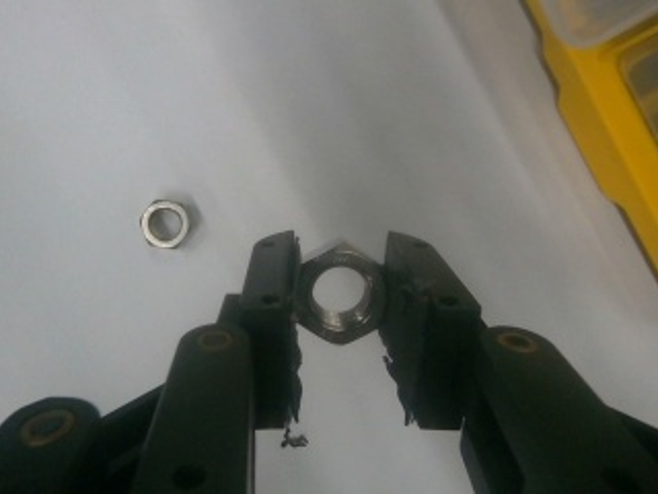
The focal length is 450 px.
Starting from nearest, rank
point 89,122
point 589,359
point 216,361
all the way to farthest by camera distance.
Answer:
point 216,361 < point 89,122 < point 589,359

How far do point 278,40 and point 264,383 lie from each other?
17.5 centimetres

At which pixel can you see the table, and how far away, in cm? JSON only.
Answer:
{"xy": [15, 124], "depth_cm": 19.2}

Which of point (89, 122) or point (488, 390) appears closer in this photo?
point (488, 390)

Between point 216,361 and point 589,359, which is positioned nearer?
point 216,361

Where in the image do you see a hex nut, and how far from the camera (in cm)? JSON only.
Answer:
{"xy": [340, 291], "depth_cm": 21.4}

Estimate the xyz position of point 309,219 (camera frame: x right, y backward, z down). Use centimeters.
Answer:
(-1.0, -21.1, -1.3)

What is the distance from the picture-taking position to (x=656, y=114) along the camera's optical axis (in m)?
0.193

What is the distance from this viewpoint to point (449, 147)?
0.217 meters

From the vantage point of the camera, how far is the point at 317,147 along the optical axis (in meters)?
0.210

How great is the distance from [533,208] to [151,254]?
0.184m

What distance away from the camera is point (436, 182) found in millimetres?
218

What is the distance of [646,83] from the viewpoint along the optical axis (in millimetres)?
189

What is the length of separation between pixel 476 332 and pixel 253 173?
0.151 meters

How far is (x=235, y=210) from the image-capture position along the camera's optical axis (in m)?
0.206

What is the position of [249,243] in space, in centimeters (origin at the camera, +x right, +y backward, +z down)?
(-3.7, -20.8, -0.1)

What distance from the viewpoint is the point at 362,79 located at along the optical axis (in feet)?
0.693

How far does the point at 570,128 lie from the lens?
221mm

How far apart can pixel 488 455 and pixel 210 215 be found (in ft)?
0.542
